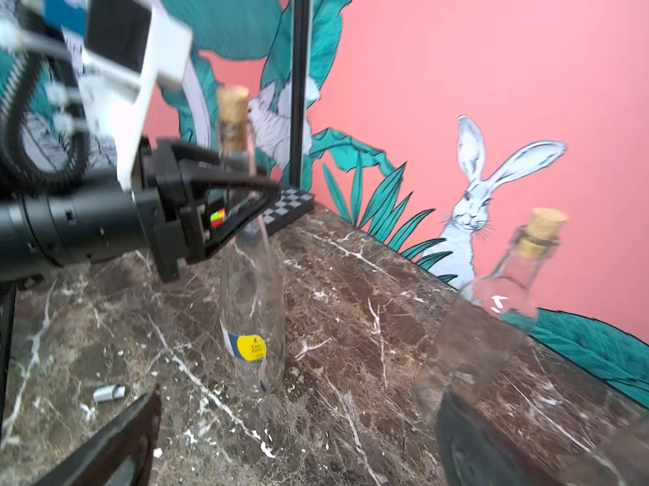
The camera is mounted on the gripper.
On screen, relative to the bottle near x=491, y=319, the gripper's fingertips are lower.
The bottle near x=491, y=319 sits 9.7in from the camera.
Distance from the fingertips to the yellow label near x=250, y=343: 7.9in.
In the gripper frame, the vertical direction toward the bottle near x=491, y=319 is down.
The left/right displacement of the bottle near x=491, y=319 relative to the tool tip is 6.9in right.
